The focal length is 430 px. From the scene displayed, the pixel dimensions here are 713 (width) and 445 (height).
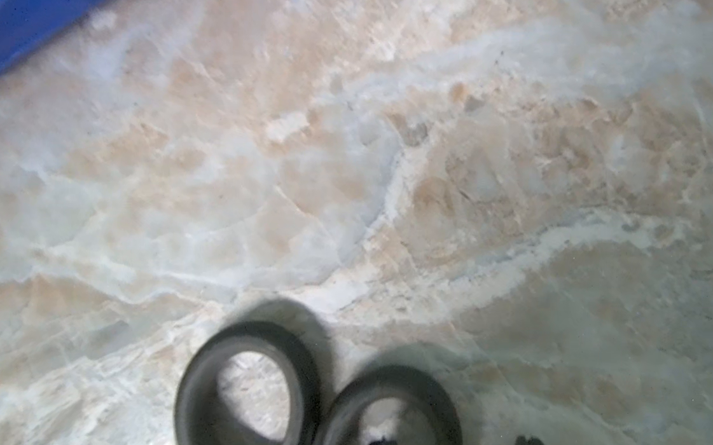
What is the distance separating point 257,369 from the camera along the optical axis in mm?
107

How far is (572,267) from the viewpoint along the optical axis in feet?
0.30

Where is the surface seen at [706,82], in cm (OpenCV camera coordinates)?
(8.0, -3.0, 8.4)

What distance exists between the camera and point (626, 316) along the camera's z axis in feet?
0.29

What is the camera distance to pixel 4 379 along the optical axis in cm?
12.1

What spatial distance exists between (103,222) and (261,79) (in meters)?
0.05

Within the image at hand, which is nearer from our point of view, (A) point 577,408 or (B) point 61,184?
(A) point 577,408

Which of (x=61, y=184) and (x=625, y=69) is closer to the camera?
(x=625, y=69)

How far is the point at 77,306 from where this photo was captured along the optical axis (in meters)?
0.12

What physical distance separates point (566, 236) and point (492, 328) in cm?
2.6

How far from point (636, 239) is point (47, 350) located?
5.52 inches

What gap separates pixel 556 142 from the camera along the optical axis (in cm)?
9.2

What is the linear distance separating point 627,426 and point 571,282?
34 mm

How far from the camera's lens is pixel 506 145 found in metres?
0.09

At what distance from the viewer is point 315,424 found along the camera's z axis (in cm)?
10.0

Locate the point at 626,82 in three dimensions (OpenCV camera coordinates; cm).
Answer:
(6.2, -3.0, 8.8)

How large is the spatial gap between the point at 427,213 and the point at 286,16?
5.4 centimetres

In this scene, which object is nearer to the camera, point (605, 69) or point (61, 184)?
point (605, 69)

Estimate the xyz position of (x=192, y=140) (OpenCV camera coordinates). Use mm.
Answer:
(-36, -18, 110)

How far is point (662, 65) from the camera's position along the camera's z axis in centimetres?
8.6
